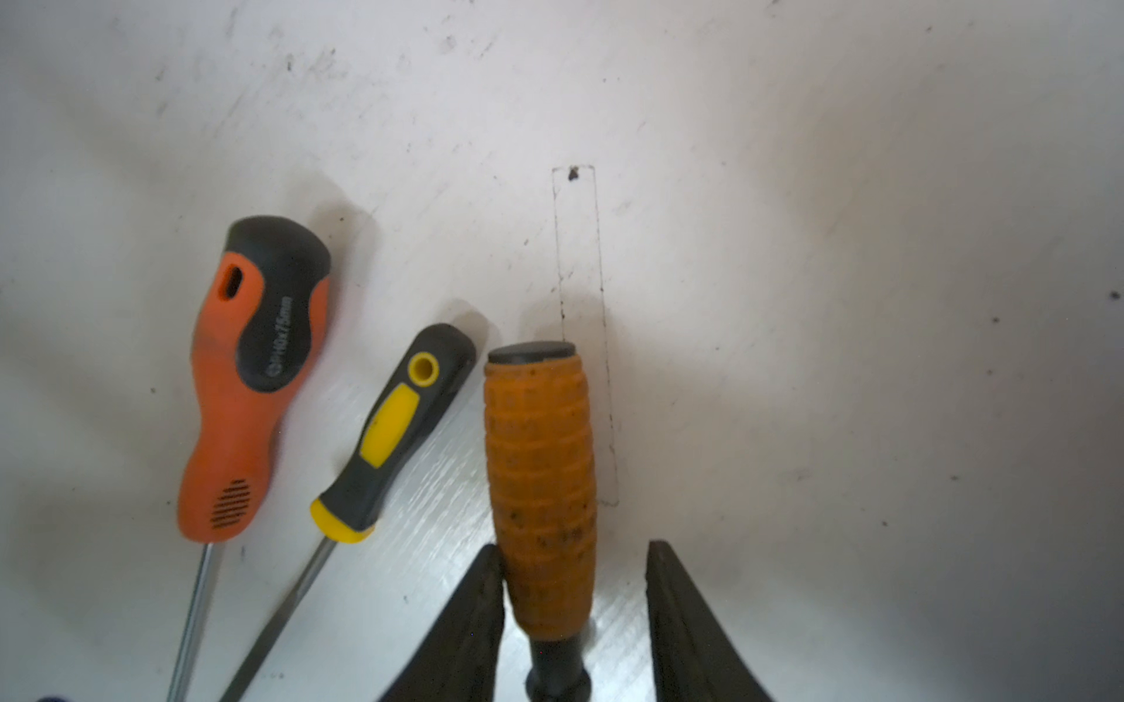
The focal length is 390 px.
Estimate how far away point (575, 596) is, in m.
0.09
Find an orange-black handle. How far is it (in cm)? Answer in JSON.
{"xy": [263, 315], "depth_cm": 9.8}
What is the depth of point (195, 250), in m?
0.12
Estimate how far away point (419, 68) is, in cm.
11.4
